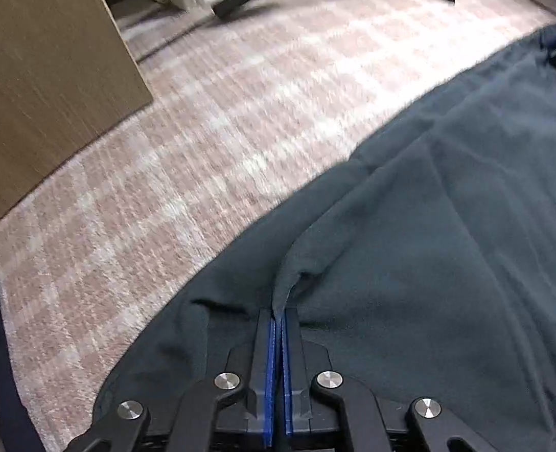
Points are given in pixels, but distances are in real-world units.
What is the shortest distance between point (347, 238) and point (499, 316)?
0.084 meters

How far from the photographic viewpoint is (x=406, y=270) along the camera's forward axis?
129 millimetres

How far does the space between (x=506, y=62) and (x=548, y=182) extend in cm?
12.7

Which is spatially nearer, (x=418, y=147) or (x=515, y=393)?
(x=515, y=393)

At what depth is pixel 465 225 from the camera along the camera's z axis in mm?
137

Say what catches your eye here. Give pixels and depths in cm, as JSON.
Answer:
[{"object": "dark green garment", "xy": [462, 220], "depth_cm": 13.8}, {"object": "checked carpet", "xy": [207, 119], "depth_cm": 18.4}]

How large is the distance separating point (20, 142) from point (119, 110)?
0.073 meters

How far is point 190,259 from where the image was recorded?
0.153 metres

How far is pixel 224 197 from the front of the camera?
16.4cm

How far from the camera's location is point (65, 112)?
158 millimetres

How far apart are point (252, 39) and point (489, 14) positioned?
270 millimetres

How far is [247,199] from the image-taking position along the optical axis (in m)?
0.162

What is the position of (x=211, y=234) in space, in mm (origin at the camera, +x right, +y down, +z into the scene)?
(-33, 4, 157)

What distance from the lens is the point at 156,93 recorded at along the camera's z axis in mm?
197

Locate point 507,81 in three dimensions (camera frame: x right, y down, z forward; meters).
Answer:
(0.176, -0.114, 0.177)

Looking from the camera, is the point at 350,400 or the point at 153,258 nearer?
the point at 350,400

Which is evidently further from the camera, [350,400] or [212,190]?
[212,190]

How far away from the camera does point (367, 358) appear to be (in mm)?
120
